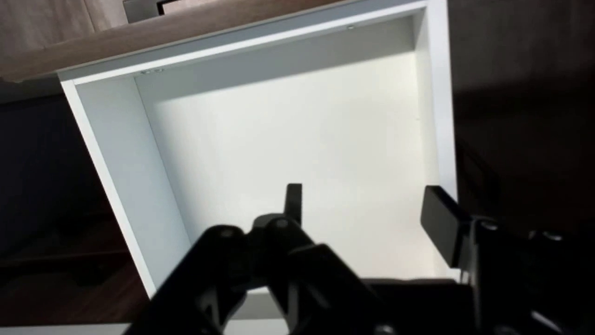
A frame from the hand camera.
(1) Need depth of pixel column 92, row 27 from the camera. Use inches.
Solution: 45.1 in.
(2) What's the z-distance of pixel column 521, row 125 from the camera? Use inches.
Solution: 28.4 in.
(3) Say which is more distant from the camera: pixel column 130, row 301 or pixel column 75, row 253.
Solution: Pixel column 75, row 253.
(4) Does pixel column 433, row 227 fall at a range of less than 2.7 in from the camera?
Solution: No.
(5) camera-to-pixel column 565, row 74 minus camera-to-pixel column 324, row 305? Use inches.
Solution: 23.3 in.
(6) Report the point-to-point distance between pixel column 92, row 27 and pixel column 433, row 227. Use inches.
Solution: 52.9 in.
(7) How far is pixel column 521, row 125 from pixel column 130, row 301? Use inches.
Solution: 30.7 in.
